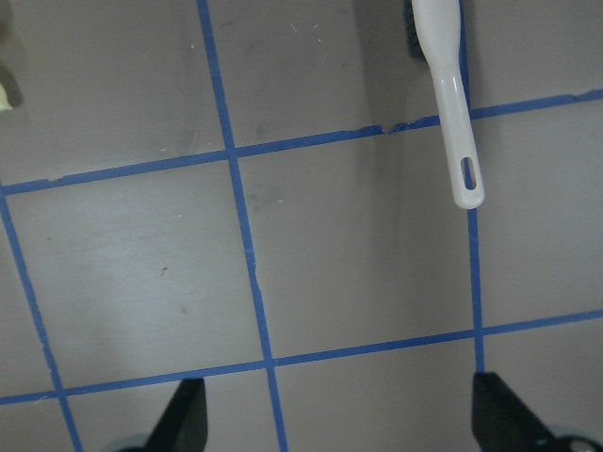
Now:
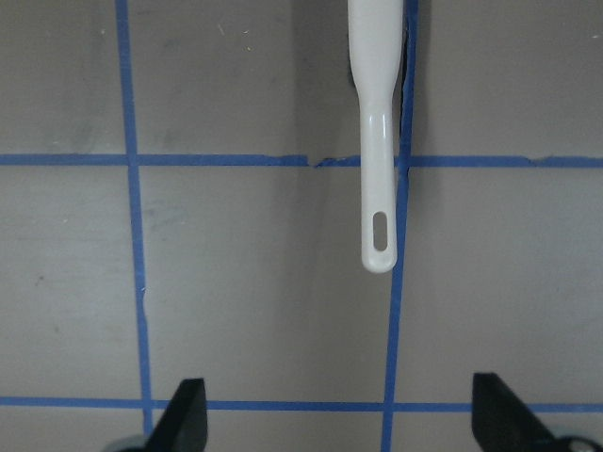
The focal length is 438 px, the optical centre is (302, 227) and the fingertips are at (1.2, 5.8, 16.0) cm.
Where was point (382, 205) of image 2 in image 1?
[467, 151]
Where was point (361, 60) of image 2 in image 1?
[427, 30]
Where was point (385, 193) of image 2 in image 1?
[467, 141]
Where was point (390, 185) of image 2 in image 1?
[470, 134]
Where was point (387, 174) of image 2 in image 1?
[466, 125]
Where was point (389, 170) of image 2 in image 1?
[467, 122]
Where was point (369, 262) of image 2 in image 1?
[463, 200]
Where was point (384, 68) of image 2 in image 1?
[449, 33]
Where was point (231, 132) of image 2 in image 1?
[313, 115]
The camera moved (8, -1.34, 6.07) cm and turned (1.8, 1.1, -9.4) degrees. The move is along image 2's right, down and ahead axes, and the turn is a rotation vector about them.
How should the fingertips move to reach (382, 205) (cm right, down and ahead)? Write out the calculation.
In image 1: (467, 151)
Lens distortion: small
With the camera's turn undone = (467, 151) rotated by (-1.8, -1.1, 9.4) degrees = (466, 192)
Shift in x = 466 - 382 = 84 px
Pixels from centre = 466 - 302 = 164 px
Depth = (focal length * move right - pixels from centre * move ahead) / shift = (438 * 8 - 164 * 6.07) / 84 = (3504 - 995.48) / 84 = 2508.52 / 84 = 29.9 cm
Right of the camera = (x - centre x) * depth / focal length = (382 - 302) * 29.9 / 438 = 5.5 cm
Down from the camera = (y - centre y) * depth / focal length = (205 - 227) * 29.9 / 438 = -1.5 cm
From the fingertips = (right, down, depth) - fingertips = (5.5, -1.5, 29.9) - (1.2, 5.8, 16.0) = (4.3, -7.3, 13.9) cm
Between the fingers? no
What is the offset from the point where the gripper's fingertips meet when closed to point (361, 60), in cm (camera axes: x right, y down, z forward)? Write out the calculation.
In image 1: (427, 30)
Lens distortion: small
With the camera's turn undone = (427, 30) rotated by (-1.8, -1.1, 9.4) degrees = (445, 69)
Shift in x = 445 - 361 = 84 px
Pixels from centre = 445 - 302 = 143 px
Depth = (focal length * move right - pixels from centre * move ahead) / shift = (438 * 8 - 143 * 6.07) / 84 = (3504 - 868.01) / 84 = 2635.99 / 84 = 31.4 cm
Right of the camera = (x - centre x) * depth / focal length = (361 - 302) * 31.4 / 438 = 4.2 cm
Down from the camera = (y - centre y) * depth / focal length = (60 - 227) * 31.4 / 438 = -12.0 cm
From the fingertips = (right, down, depth) - fingertips = (4.2, -12.0, 31.4) - (1.2, 5.8, 16.0) = (3.0, -17.8, 15.4) cm
Between the fingers? no
